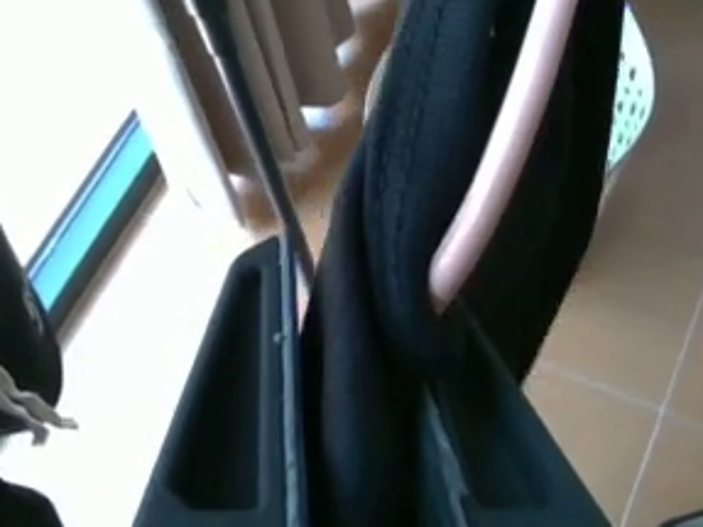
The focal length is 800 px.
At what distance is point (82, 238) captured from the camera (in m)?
1.48

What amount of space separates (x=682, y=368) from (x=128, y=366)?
924 millimetres

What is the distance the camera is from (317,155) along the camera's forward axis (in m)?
1.55

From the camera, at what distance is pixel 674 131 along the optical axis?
1.45 meters

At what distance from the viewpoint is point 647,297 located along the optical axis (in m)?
1.30

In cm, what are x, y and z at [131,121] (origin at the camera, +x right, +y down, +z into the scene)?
(-42.8, -27.3, 150.8)

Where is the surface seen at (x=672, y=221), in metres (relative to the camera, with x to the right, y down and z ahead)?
(0.522, -0.067, 1.359)

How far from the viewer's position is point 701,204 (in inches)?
53.84

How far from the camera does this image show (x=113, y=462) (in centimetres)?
132.5

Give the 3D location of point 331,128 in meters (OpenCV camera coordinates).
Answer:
(-0.044, -0.262, 1.571)

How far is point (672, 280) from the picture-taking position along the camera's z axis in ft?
4.29

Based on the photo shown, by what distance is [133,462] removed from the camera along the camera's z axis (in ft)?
4.32

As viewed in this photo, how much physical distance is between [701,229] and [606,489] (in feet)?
1.53

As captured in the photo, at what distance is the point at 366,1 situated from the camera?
1.68 metres
